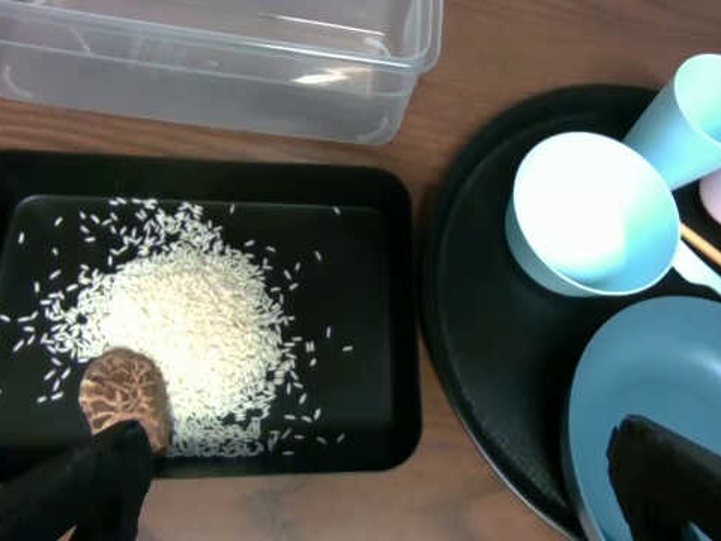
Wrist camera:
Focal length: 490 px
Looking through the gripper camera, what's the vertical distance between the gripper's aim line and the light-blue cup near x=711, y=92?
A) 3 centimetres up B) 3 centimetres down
A)
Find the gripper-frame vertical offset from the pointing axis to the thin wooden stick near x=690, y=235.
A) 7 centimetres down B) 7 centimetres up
A)
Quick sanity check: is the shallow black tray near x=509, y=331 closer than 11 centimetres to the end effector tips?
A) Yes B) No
B)
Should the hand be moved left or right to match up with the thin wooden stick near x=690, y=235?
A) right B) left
A)
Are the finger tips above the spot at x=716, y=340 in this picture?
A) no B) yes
A)
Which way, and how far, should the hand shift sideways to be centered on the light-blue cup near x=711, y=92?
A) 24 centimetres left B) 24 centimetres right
B)
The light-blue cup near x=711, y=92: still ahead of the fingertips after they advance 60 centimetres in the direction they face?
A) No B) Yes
A)
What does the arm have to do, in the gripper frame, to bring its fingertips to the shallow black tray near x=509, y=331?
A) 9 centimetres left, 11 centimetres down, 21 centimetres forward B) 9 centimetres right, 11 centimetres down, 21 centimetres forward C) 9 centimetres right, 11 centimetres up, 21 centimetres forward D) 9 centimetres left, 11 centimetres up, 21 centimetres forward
B)
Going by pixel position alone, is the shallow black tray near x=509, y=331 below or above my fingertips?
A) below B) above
B)
